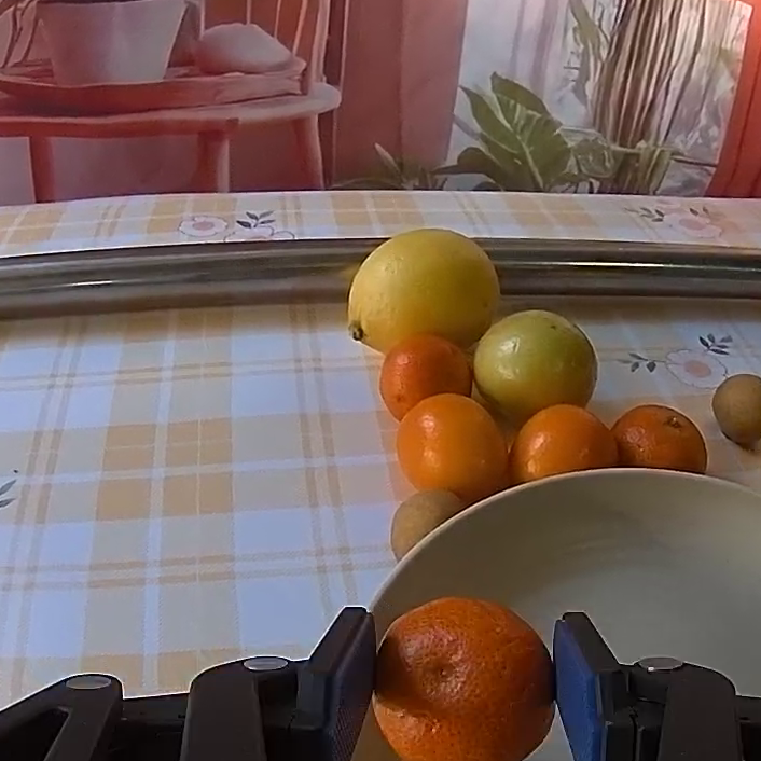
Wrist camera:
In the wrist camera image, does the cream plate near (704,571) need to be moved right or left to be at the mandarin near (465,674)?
left
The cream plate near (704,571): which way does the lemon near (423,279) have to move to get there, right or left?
right
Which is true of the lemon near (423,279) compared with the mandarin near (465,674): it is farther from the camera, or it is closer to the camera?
farther
